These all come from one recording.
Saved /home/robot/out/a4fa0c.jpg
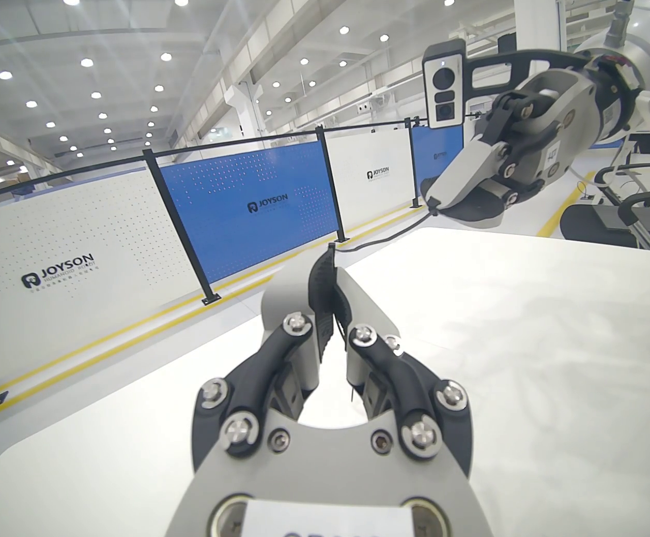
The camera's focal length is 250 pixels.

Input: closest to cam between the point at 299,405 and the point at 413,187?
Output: The point at 299,405.
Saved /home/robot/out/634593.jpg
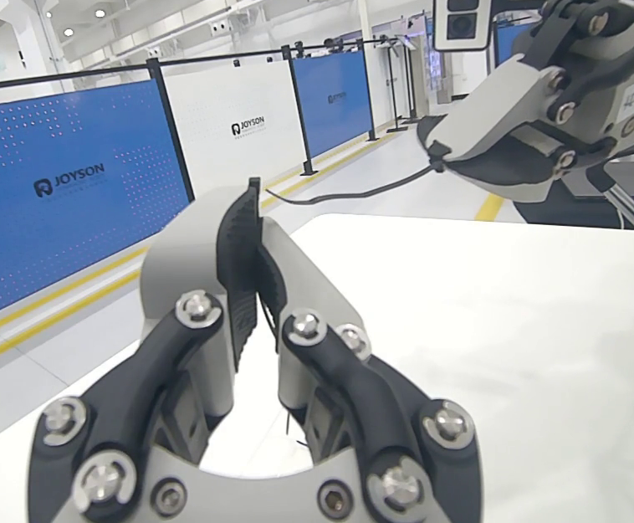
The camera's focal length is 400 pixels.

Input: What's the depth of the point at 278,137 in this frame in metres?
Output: 3.31 meters.
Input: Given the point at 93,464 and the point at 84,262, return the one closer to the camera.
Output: The point at 93,464.
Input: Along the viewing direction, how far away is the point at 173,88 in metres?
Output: 2.45 meters.
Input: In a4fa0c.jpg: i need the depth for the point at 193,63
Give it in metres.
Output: 4.28 meters.
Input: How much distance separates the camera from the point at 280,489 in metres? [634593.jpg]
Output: 0.07 meters.
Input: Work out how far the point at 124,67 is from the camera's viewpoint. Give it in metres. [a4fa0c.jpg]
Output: 3.74 meters.
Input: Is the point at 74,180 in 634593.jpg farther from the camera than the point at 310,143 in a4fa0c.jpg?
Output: No.
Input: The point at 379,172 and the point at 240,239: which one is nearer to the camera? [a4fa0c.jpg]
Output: The point at 240,239.
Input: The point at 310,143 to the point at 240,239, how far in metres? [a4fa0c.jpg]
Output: 1.17 meters.
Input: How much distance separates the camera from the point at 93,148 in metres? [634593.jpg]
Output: 2.04 meters.
